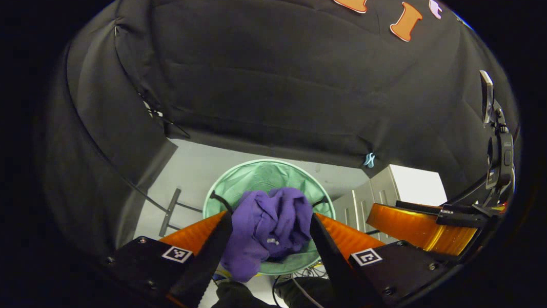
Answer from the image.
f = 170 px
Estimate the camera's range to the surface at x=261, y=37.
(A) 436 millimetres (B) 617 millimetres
(A)
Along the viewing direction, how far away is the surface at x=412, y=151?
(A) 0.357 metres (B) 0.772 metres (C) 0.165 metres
(B)
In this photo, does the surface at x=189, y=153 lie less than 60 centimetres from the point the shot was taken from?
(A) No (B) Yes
(A)
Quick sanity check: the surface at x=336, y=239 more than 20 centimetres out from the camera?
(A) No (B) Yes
(A)
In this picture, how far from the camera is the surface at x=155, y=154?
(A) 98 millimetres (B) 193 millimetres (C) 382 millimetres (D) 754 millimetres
(D)
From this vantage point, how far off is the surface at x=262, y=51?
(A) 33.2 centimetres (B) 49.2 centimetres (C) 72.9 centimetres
(B)
